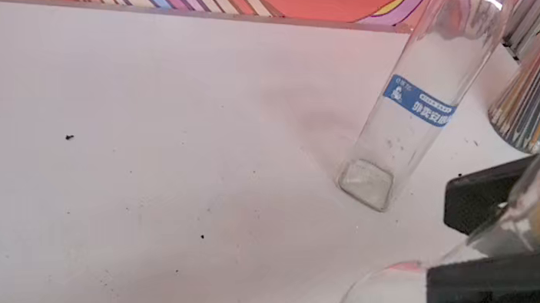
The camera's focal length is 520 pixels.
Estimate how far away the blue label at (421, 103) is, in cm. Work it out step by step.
Physical span ≈ 5.2 cm
Edge pixels: (388, 83), (449, 120)
Apparent span = √((449 − 388)² + (120 − 83)²) = 71 px
Distance from the camera = focal length × physical span ÷ apparent span = 520 × 5.2 ÷ 71 = 38.1 cm
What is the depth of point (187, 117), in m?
0.45
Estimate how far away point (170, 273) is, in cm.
35.5
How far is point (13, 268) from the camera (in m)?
0.32
